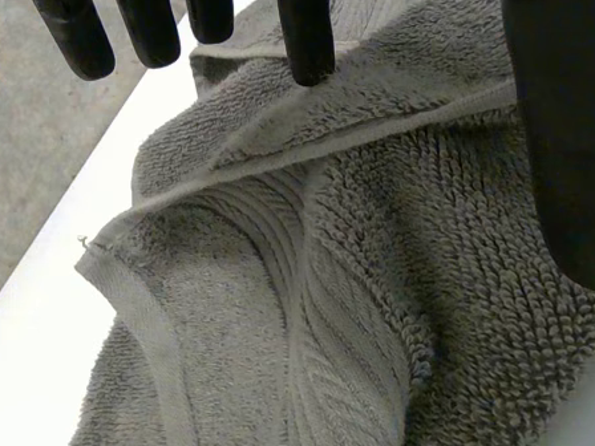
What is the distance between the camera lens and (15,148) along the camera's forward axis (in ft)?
1.685

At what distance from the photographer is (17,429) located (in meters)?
0.391

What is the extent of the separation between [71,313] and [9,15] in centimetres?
29.5

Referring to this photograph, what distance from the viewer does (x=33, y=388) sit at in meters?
0.405

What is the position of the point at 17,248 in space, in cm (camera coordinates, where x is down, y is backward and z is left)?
(2.6, -53.2, 28.4)

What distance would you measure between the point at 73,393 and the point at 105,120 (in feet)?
0.979

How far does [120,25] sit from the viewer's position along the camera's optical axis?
1.788ft

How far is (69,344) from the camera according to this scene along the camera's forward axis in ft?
1.322

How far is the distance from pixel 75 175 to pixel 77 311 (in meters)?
0.186

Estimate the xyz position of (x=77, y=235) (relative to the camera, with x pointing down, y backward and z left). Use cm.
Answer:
(1.1, -47.3, 19.8)

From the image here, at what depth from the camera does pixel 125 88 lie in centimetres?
56.0

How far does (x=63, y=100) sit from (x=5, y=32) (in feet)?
0.259

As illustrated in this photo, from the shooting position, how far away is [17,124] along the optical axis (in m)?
0.511

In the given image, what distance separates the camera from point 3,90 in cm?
49.8

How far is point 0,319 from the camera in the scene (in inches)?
19.61

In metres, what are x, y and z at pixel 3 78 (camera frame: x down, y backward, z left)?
(-0.139, -0.496, 0.284)
